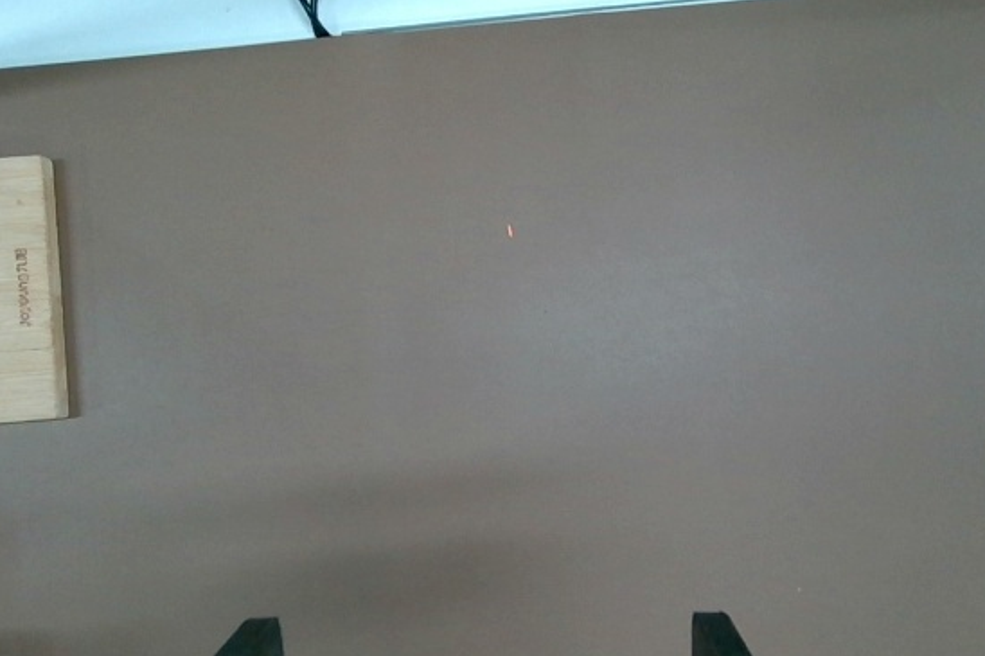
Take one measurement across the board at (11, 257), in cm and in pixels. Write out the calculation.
True size ≈ 23.9 cm
Edge pixels: (11, 159), (11, 421)
Size in the image = 421 − 159 = 262 px
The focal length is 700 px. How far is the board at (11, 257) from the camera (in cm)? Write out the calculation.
Distance = focal length × true size ÷ size in the image = 700 × 23.9 ÷ 262 = 63.9 cm
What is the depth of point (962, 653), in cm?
61.7
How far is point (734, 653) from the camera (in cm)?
12.8
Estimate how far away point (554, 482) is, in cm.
62.5
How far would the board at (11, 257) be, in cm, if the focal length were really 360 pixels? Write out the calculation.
Distance = focal length × true size ÷ size in the image = 360 × 23.9 ÷ 262 = 32.8 cm
